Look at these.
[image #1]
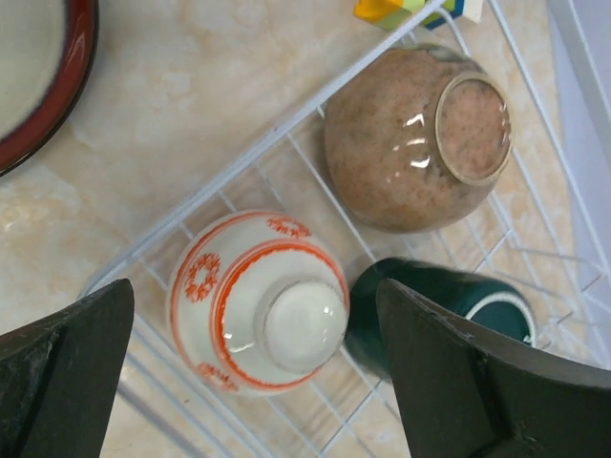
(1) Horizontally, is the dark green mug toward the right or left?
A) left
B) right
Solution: B
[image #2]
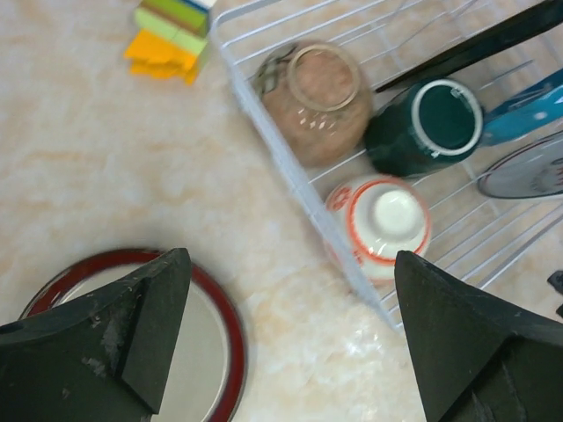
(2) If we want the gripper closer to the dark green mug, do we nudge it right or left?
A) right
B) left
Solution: A
